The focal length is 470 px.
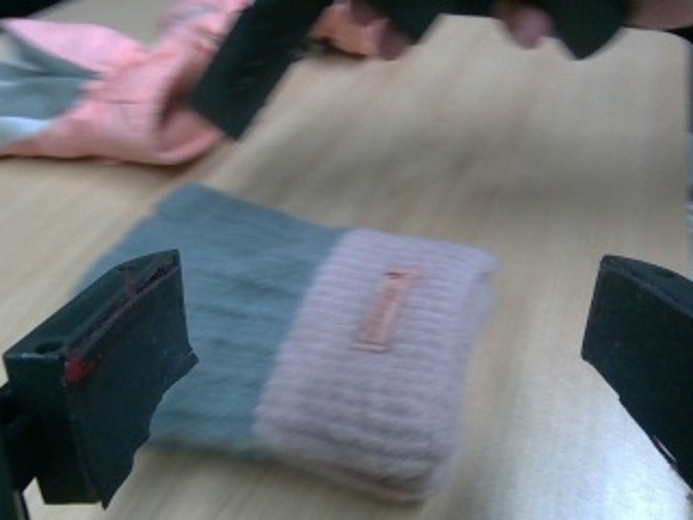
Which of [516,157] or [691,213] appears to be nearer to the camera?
[691,213]

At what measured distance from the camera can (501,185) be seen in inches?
9.08

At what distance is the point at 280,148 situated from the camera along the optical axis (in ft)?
0.890

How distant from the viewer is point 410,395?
0.137 metres

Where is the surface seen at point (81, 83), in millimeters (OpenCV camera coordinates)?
(-149, -99, 261)

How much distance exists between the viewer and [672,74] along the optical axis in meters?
0.294

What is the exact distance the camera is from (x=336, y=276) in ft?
0.573

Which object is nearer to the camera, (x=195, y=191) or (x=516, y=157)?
(x=195, y=191)

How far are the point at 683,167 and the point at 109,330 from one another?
0.855ft

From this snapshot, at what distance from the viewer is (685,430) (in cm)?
7.3

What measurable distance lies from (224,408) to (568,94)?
0.880 ft

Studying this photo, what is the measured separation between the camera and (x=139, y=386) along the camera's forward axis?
7.9 centimetres

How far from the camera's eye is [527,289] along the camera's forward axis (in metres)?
0.184

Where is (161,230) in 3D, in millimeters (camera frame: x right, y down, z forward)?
(-83, -13, 209)

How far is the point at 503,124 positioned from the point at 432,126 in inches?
1.59

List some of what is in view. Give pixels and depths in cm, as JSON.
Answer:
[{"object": "glove", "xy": [317, 330], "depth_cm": 15.8}]

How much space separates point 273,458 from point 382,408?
3.8 centimetres

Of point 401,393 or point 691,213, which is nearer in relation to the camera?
point 401,393
